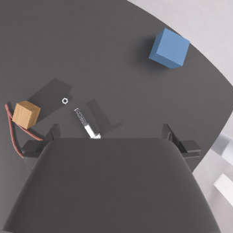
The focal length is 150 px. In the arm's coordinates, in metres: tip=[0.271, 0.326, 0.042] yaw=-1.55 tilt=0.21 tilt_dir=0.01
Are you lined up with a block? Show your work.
Block: at (169, 49)
Going straight down, the gripper lands at: (110, 108)
Offset right in the picture ≈ 0.090 m
Offset up in the picture ≈ 0.102 m
Picture right, in the arm's axes = (cos(yaw), sin(yaw)) = (cos(-1.55), sin(-1.55)) = (0.021, -1.000)
Picture up, in the arm's axes = (-sin(yaw), cos(yaw)) = (1.000, 0.021)
Move = offset right × picture right + offset up × picture up = 0.090 × (0.021, -1.000) + 0.102 × (1.000, 0.021) = (0.104, -0.088) m
Target = tip + move = (0.271, 0.326) + (0.104, -0.088) = (0.375, 0.238) m
Distance to move = √(0.104² + (-0.088)²) = 0.136 m
Lined up (within 0.02 m)? 0.136 ≥ 0.02, so no
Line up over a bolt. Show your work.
Bolt: at (87, 125)
Going straight down, the gripper lands at: (110, 108)
Offset right in the picture ≈ -0.043 m
Offset up in the picture ≈ -0.027 m
Picture right, in the arm's axes = (cos(yaw), sin(yaw)) = (cos(-1.55), sin(-1.55)) = (0.021, -1.000)
Picture up, in the arm's axes = (-sin(yaw), cos(yaw)) = (1.000, 0.021)
Move = offset right × picture right + offset up × picture up = -0.043 × (0.021, -1.000) + (-0.027) × (1.000, 0.021) = (-0.028, 0.042) m
Target = tip + move = (0.271, 0.326) + (-0.028, 0.042) = (0.243, 0.368) m
Distance to move = √((-0.028)² + 0.042²) = 0.050 m
Lined up already (within 0.02 m)? 0.050 ≥ 0.02, so no
